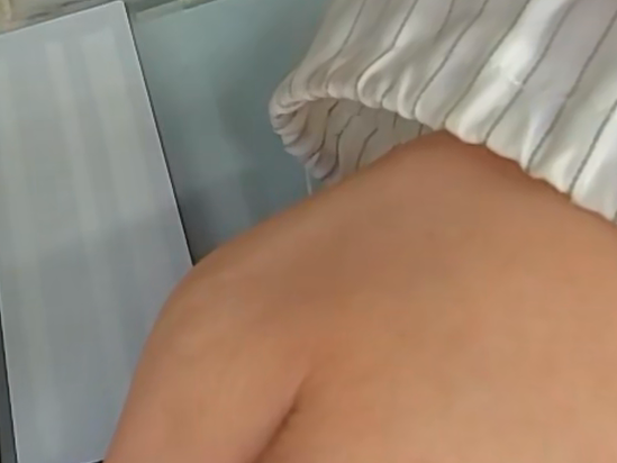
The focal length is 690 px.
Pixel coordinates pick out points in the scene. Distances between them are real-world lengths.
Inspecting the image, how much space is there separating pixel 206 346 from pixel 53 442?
0.192 ft

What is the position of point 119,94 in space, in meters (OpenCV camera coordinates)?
(-0.039, -0.028, 0.138)

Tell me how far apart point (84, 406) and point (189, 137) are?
2.33 inches

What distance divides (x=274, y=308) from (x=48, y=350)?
0.067 meters

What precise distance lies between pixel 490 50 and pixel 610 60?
0.012 m

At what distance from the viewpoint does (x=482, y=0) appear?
8.3 cm

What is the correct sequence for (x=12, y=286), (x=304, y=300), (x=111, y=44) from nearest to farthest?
1. (x=304, y=300)
2. (x=12, y=286)
3. (x=111, y=44)

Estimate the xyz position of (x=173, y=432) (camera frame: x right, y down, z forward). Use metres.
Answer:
(-0.014, 0.020, 0.069)

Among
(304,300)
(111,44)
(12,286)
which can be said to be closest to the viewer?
(304,300)

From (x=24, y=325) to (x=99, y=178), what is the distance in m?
0.031

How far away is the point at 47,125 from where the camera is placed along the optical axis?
0.446 ft

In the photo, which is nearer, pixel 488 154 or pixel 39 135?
pixel 488 154

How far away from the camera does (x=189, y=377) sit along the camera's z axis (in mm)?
67

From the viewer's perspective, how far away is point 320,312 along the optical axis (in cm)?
6.5

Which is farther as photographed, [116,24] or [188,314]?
[116,24]

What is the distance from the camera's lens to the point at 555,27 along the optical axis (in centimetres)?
7.8

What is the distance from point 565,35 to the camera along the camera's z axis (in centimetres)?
7.7

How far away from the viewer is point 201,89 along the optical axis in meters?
0.149

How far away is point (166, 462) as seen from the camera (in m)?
0.070

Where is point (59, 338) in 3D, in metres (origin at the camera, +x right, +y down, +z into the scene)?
(-0.044, 0.019, 0.118)

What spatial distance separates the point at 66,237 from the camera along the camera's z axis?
126 mm

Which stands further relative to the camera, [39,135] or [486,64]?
[39,135]
